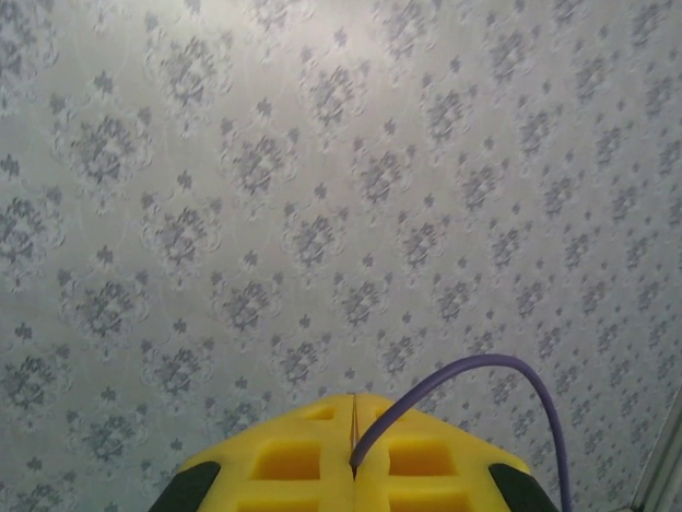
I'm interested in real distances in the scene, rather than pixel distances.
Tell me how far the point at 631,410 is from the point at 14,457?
837mm

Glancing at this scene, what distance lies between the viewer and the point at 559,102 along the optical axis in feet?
1.489

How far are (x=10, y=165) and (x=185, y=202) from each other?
11.9 centimetres

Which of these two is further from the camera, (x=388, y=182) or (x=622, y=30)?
(x=622, y=30)

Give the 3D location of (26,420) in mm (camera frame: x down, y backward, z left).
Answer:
(139, -361, 265)

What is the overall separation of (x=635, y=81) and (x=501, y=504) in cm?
58.1

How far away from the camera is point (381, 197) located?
415 millimetres

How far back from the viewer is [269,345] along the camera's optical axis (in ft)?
1.380

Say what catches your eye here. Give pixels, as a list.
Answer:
- thin purple wire (472, 362)

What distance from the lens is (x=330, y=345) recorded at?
0.445 metres

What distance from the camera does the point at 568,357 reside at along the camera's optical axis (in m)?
0.595

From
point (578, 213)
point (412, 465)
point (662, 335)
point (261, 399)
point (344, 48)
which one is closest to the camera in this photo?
point (412, 465)

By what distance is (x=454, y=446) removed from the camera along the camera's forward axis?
0.068m

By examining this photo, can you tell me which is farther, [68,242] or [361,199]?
[361,199]

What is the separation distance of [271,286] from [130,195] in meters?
0.141

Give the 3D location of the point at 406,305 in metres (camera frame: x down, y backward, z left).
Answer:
(0.054, -0.465, -0.071)

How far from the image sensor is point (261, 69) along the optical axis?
34.2 cm

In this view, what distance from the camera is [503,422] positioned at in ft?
1.927
